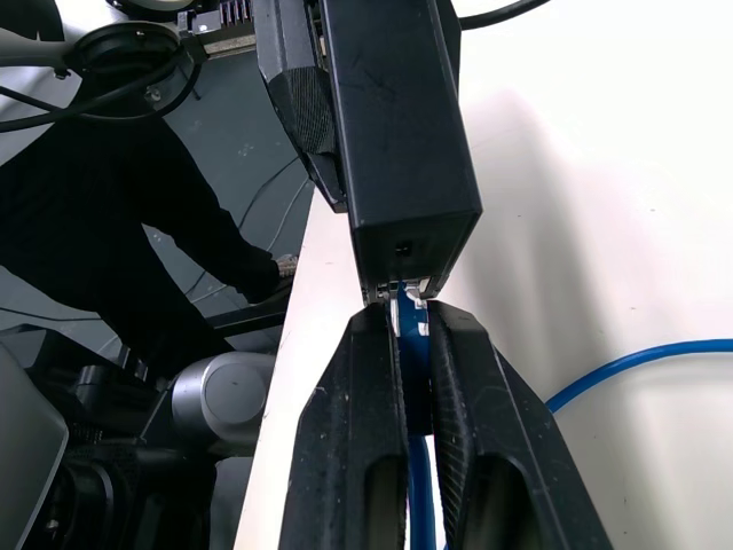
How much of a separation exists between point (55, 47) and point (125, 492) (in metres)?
0.283

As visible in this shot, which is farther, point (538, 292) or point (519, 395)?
point (538, 292)

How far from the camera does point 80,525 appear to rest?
0.277m

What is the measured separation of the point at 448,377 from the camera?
0.070 m

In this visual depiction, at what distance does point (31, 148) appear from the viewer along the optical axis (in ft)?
1.813

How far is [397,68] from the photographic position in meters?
0.079

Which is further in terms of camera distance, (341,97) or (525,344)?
(525,344)

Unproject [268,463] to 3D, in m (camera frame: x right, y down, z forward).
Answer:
(-0.049, 0.094, 0.222)

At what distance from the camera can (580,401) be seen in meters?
0.184

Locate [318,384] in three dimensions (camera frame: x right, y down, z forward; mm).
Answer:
(-8, 18, 72)

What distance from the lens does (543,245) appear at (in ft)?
0.757

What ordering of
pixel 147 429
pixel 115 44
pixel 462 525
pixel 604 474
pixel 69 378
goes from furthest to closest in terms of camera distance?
pixel 69 378
pixel 147 429
pixel 115 44
pixel 604 474
pixel 462 525

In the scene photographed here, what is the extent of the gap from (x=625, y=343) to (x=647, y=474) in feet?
0.167

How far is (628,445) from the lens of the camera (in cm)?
17.1

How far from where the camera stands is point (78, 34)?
23.0 cm

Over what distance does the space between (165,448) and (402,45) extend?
0.387 meters

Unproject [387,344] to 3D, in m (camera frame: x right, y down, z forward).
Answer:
(0.003, 0.012, 0.074)

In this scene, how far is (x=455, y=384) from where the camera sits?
67 mm

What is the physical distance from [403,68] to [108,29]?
21.9 cm

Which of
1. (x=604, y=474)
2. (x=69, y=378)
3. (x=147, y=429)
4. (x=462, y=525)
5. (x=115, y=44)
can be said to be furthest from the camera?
(x=69, y=378)

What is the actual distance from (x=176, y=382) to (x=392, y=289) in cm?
38.9

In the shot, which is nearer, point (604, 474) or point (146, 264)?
point (604, 474)

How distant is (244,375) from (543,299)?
0.286m
